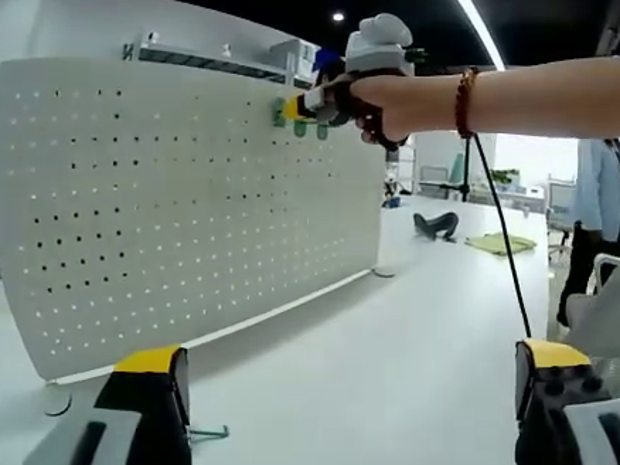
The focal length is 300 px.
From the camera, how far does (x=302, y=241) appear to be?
20.39 inches

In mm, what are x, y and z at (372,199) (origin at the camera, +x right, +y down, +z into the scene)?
(139, -73, 653)

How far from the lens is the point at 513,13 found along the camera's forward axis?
219.1 cm

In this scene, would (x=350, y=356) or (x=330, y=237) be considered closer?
(x=350, y=356)

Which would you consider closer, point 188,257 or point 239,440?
point 239,440

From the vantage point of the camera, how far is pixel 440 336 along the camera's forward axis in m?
0.424

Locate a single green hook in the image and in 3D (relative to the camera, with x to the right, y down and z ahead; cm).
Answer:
(210, 434), at (-10.8, 20.6, 24.4)

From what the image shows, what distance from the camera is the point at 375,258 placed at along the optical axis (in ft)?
2.356

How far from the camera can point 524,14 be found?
2.123 meters

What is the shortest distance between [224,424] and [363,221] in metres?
0.489

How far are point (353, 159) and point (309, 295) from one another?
0.911ft

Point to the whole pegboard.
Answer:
(170, 202)

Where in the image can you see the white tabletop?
(354, 372)

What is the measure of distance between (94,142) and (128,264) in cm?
14.5

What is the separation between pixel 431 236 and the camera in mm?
968

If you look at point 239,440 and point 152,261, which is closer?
point 239,440

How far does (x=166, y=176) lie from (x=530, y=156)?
5.705 meters

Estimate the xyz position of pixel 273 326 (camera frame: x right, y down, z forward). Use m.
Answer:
(-0.060, 0.151, 0.464)

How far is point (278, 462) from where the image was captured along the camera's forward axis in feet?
0.722

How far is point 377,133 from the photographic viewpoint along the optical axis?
0.324 m
